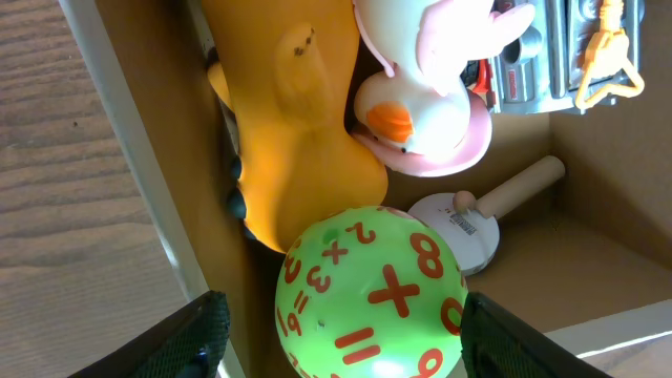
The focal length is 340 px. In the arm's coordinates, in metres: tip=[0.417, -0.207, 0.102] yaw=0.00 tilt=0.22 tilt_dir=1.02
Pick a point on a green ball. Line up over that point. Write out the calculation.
Green ball: at (372, 292)
Where the gripper would land: (335, 310)
Offset right in the picture ≈ 0.009 m
Offset up in the picture ≈ 0.007 m
Picture right, in the arm's axes = (cos(yaw), sin(yaw)) = (cos(0.00), sin(0.00)) = (1.000, 0.000)
Picture up, in the arm's axes = (-sin(yaw), cos(yaw)) = (0.000, 1.000)
Move = offset right × picture right + offset up × picture up = 0.009 × (1.000, 0.000) + 0.007 × (0.000, 1.000) = (0.009, 0.007) m
New position = tip + move = (0.417, -0.207) + (0.009, 0.007) = (0.426, -0.200) m
Distance to move = √(0.009² + 0.007²) = 0.011 m
Lined up already (within 0.02 m)? 0.011 < 0.02, so yes
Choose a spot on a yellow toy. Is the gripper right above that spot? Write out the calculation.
Yellow toy: at (313, 174)
Where the gripper would land: (335, 310)
Offset right in the picture ≈ -0.004 m
Offset up in the picture ≈ 0.028 m
Picture right, in the arm's axes = (cos(yaw), sin(yaw)) = (cos(0.00), sin(0.00)) = (1.000, 0.000)
Picture up, in the arm's axes = (-sin(yaw), cos(yaw)) = (0.000, 1.000)
Move = offset right × picture right + offset up × picture up = -0.004 × (1.000, 0.000) + 0.028 × (0.000, 1.000) = (-0.004, 0.028) m
New position = tip + move = (0.417, -0.207) + (-0.004, 0.028) = (0.413, -0.179) m
Distance to move = √((-0.004)² + 0.028²) = 0.028 m
Lined up (within 0.02 m)? 0.028 ≥ 0.02, so no
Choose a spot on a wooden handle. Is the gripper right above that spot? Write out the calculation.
Wooden handle: at (536, 179)
Where the gripper would land: (335, 310)
Offset right in the picture ≈ 0.121 m
Offset up in the picture ≈ 0.015 m
Picture right, in the arm's axes = (cos(yaw), sin(yaw)) = (cos(0.00), sin(0.00)) = (1.000, 0.000)
Picture up, in the arm's axes = (-sin(yaw), cos(yaw)) = (0.000, 1.000)
Move = offset right × picture right + offset up × picture up = 0.121 × (1.000, 0.000) + 0.015 × (0.000, 1.000) = (0.121, 0.015) m
New position = tip + move = (0.417, -0.207) + (0.121, 0.015) = (0.538, -0.192) m
Distance to move = √(0.121² + 0.015²) = 0.122 m
Lined up (within 0.02 m)? 0.122 ≥ 0.02, so no
